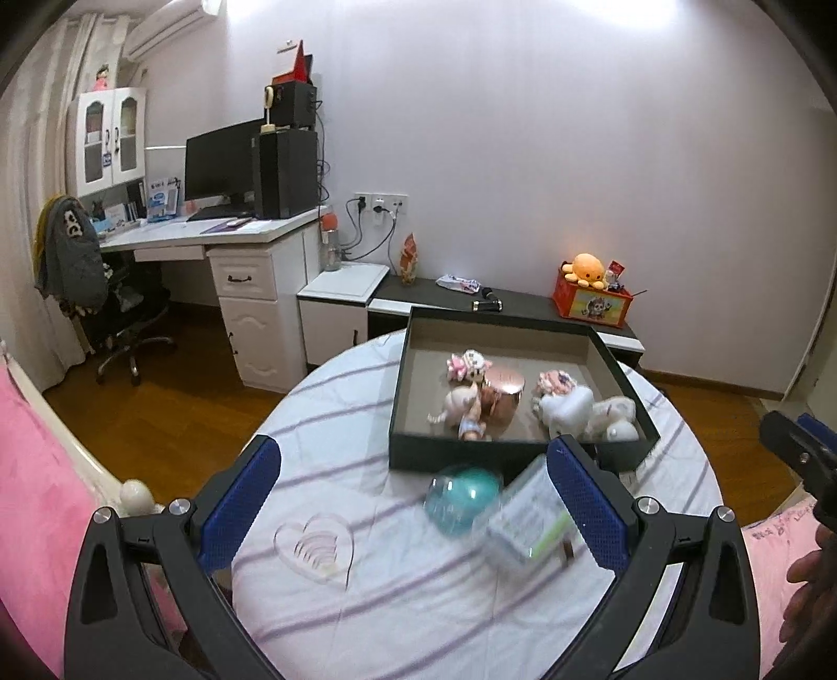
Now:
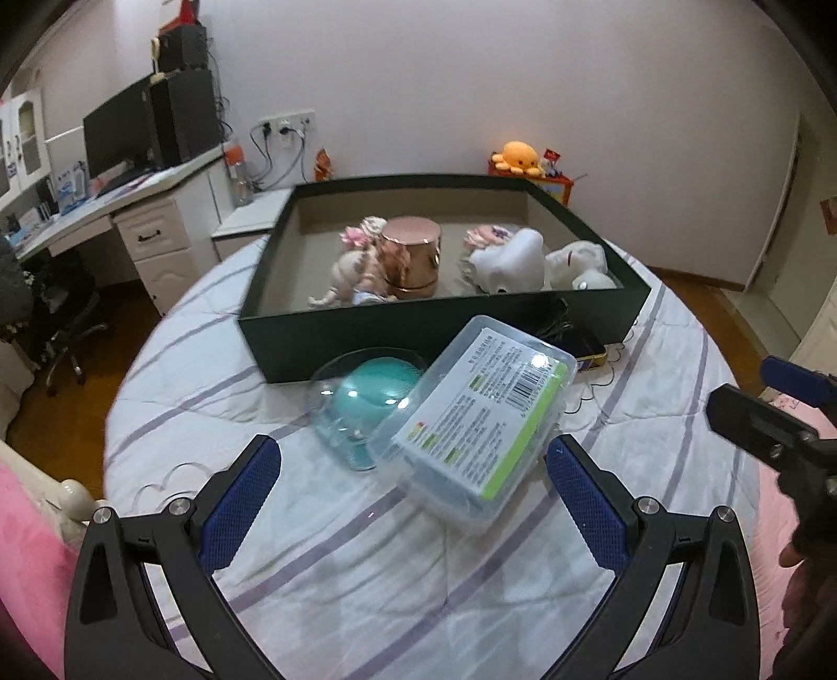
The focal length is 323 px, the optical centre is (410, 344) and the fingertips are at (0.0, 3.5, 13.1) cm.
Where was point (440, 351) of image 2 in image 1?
[515, 474]
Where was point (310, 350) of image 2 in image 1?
[430, 458]
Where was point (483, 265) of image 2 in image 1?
[548, 409]
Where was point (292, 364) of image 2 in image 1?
[415, 464]
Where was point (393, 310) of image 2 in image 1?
[491, 445]
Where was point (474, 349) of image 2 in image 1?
[537, 478]
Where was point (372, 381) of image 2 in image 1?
[469, 483]
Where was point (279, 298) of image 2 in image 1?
[403, 409]
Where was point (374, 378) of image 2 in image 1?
[471, 481]
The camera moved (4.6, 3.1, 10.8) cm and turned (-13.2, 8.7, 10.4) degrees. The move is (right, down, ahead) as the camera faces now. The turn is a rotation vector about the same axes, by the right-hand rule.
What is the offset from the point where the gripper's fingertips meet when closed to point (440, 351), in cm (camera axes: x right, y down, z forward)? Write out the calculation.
In image 1: (515, 474)
Lens distortion: too large to triangulate
Depth by eye ≈ 19.8 cm
Right of the camera = (x - centre x) · depth / focal length = (440 - 410) · 19.8 / 323 = 1.8 cm
Down from the camera = (y - centre y) · depth / focal length = (351 - 344) · 19.8 / 323 = 0.4 cm
Offset = (right, down, depth) - fingertips = (1.8, 0.4, 19.8) - (0.0, 3.5, 13.1) = (1.8, -3.1, 6.7) cm
Between the fingers? no
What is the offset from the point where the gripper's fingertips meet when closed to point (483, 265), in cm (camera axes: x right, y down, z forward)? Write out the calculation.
In image 1: (548, 409)
Lens distortion: too large to triangulate
Depth by eye ≈ 23.2 cm
Right of the camera ≈ 5.4 cm
Down from the camera ≈ -5.9 cm
Offset = (right, down, depth) - fingertips = (5.4, -5.9, 23.2) - (0.0, 3.5, 13.1) = (5.4, -9.4, 10.1) cm
Between the fingers? no
